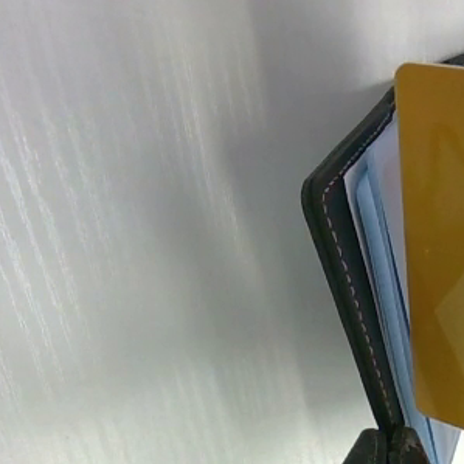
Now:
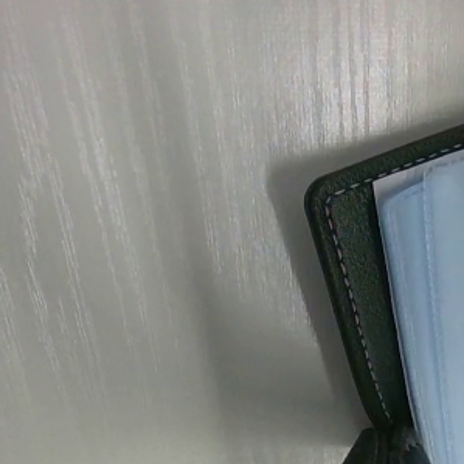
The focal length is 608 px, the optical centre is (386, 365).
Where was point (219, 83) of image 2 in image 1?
[70, 107]
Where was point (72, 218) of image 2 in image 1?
out of view
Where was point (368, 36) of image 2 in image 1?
[188, 64]
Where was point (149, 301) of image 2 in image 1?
[34, 286]
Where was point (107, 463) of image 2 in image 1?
[13, 427]
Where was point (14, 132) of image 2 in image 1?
out of view
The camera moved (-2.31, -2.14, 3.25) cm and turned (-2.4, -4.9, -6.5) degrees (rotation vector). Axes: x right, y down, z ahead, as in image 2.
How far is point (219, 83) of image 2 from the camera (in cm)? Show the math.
In image 1: (70, 107)
Lens distortion: too large to triangulate
Depth by eye ~ 10.4 cm
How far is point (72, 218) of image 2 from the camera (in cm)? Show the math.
In image 1: out of view, so can't triangulate
Depth by eye ~ 10.4 cm
